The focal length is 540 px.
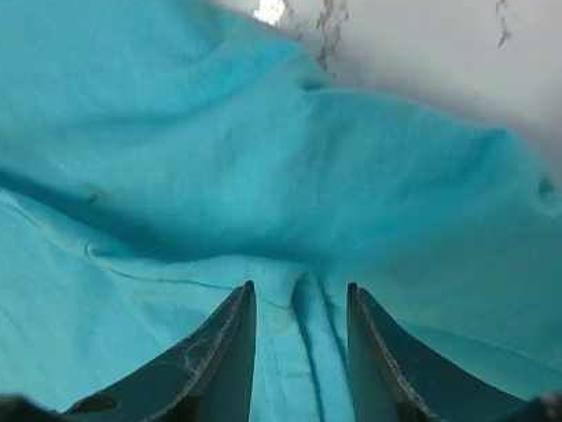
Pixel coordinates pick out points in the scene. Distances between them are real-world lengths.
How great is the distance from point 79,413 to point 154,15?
0.438ft

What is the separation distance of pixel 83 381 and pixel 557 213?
0.207 meters

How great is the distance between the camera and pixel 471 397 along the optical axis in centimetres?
7.3

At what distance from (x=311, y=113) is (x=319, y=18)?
0.119ft

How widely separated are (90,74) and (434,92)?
4.61 inches

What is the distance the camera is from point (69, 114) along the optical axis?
0.198 metres

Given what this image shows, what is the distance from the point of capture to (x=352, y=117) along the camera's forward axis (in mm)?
147

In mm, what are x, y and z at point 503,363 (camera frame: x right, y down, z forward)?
(67, 46, 156)

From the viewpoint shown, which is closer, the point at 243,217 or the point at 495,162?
the point at 495,162

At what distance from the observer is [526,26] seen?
0.146 meters

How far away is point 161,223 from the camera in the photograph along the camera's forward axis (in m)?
0.186

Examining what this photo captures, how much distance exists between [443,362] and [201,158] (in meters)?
0.104

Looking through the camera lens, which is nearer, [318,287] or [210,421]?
[210,421]

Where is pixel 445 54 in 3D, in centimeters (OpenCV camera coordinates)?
(4.8, -4.5, 15.5)

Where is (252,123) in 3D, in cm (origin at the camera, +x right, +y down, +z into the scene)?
(-0.8, -2.5, 15.6)

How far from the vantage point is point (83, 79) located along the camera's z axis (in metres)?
0.193

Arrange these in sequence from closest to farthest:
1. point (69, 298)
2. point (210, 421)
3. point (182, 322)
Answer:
point (210, 421) < point (182, 322) < point (69, 298)

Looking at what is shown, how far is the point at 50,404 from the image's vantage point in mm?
255

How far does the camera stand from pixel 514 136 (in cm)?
14.2

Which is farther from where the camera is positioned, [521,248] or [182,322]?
[182,322]

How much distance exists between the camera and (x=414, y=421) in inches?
2.49

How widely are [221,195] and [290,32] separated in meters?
0.055

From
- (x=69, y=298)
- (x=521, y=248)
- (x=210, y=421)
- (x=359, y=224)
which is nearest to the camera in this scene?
(x=210, y=421)
